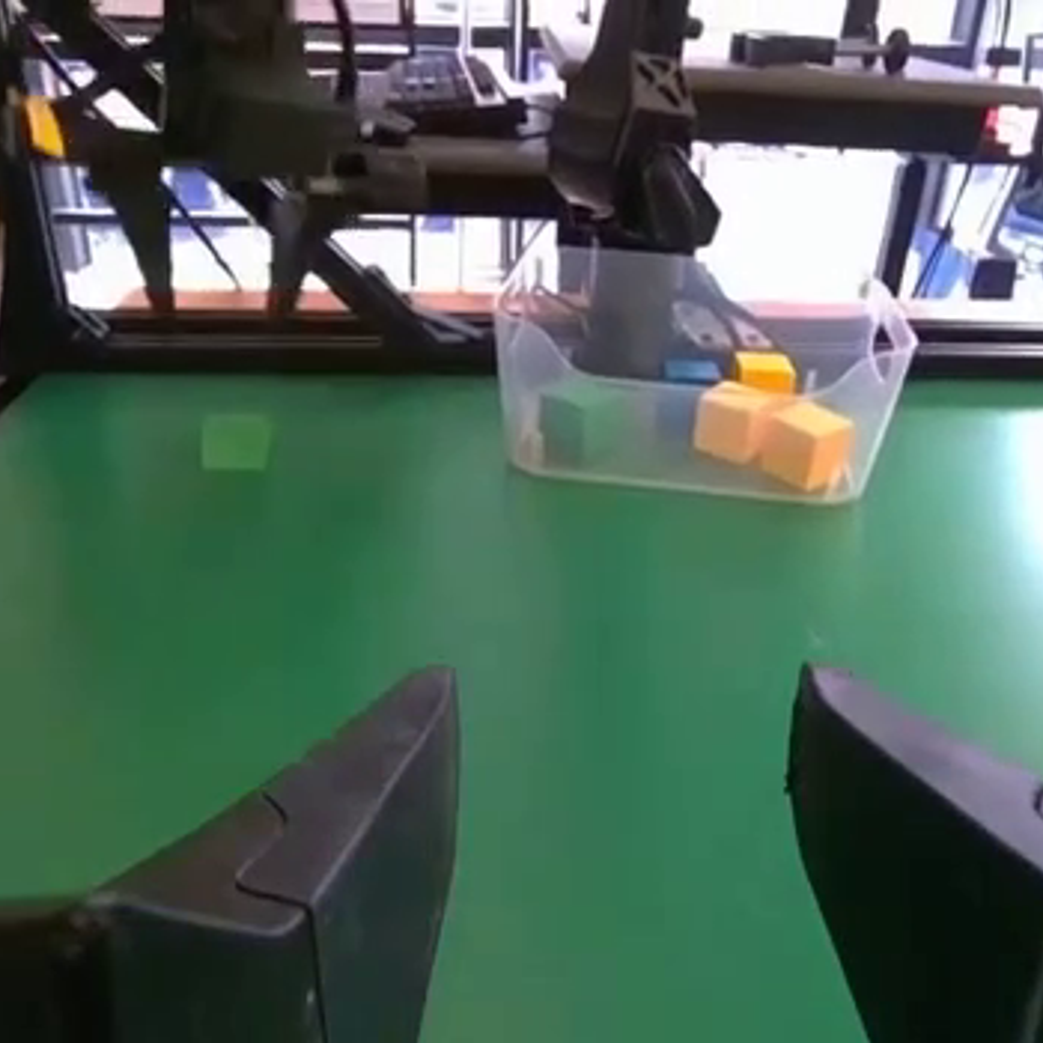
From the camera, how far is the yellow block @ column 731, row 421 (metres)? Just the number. 0.459
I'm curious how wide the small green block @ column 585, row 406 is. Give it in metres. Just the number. 0.044
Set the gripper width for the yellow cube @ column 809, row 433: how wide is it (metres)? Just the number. 0.043
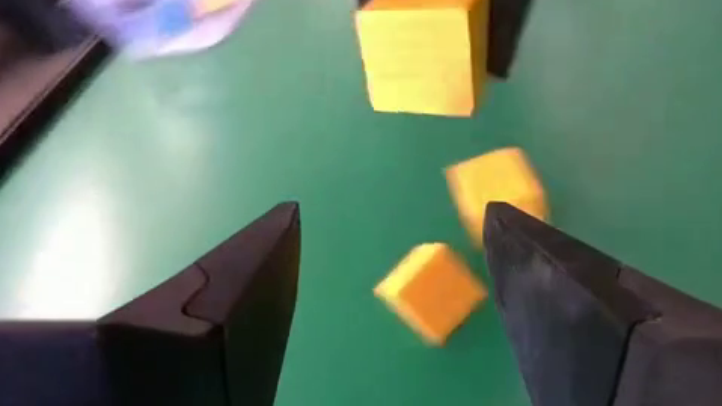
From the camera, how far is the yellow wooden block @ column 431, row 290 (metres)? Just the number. 0.201
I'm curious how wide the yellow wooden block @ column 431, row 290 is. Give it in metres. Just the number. 0.034
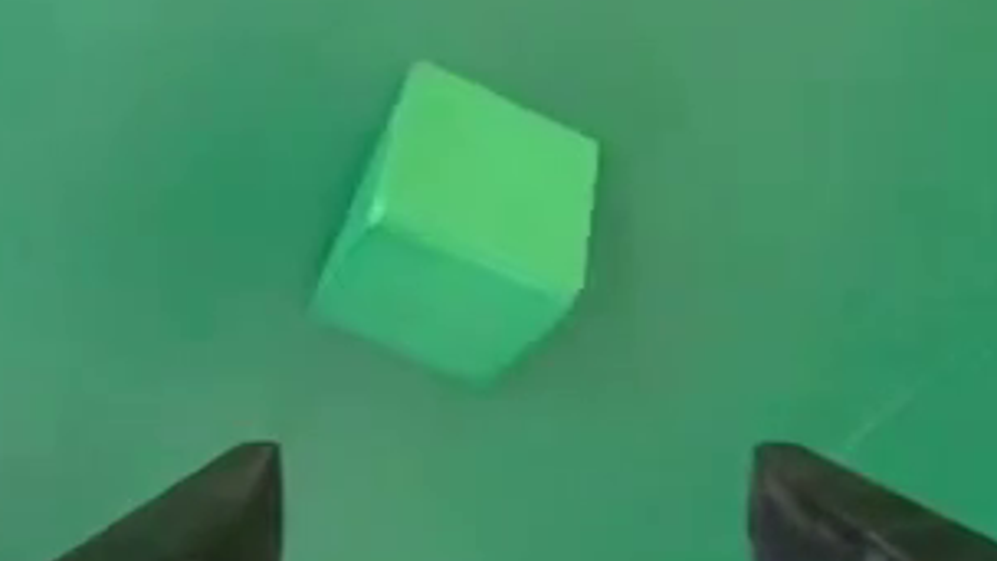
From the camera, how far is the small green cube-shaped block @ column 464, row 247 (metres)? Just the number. 0.152
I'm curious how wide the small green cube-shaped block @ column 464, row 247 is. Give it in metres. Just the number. 0.035
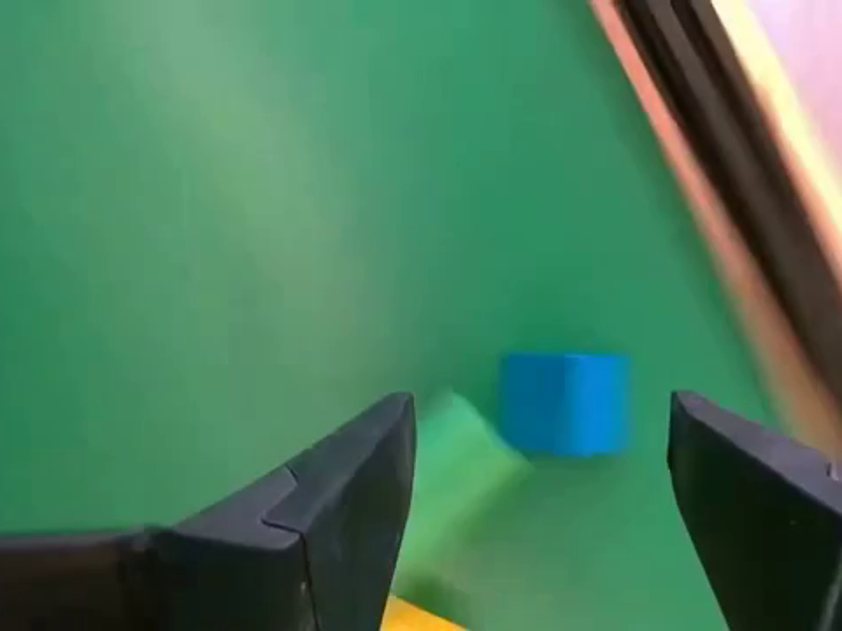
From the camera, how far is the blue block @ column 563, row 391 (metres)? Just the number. 0.171
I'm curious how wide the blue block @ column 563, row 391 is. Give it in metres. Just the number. 0.030
